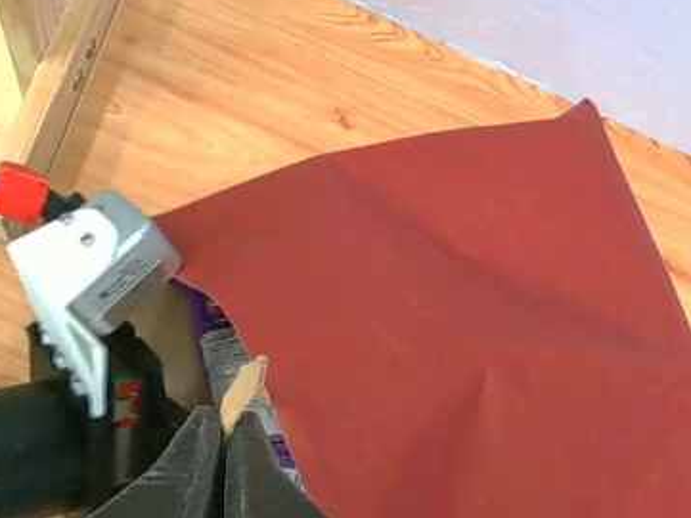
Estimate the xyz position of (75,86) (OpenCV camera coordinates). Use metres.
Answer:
(-0.162, -0.104, 0.443)

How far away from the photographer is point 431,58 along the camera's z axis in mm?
544

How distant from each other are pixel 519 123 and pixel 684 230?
5.38 inches

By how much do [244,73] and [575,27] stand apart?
21.3 centimetres

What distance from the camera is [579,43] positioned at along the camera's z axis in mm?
514

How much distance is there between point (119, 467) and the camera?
275 millimetres

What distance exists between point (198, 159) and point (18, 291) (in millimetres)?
139

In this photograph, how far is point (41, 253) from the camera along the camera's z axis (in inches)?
9.92

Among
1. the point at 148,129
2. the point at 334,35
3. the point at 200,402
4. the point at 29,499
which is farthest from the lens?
the point at 334,35

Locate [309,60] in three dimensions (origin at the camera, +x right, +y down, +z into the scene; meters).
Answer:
(-0.026, -0.134, 0.519)

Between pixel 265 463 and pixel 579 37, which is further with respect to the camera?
pixel 579 37

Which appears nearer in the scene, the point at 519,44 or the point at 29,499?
the point at 29,499

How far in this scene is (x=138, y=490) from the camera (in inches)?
3.69

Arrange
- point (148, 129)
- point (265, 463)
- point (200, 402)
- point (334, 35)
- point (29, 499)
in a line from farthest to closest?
1. point (334, 35)
2. point (148, 129)
3. point (200, 402)
4. point (29, 499)
5. point (265, 463)

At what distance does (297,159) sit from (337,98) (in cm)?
5.4

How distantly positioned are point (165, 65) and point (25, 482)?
31.6cm

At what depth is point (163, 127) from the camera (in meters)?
0.48

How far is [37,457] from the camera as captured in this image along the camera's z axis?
0.839ft

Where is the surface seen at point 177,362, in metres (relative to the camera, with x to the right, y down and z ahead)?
(-0.098, 0.060, 0.422)

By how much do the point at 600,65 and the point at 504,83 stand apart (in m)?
0.06

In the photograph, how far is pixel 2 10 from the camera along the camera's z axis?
0.37 m

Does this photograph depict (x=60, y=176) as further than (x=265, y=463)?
Yes

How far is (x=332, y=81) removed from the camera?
518mm
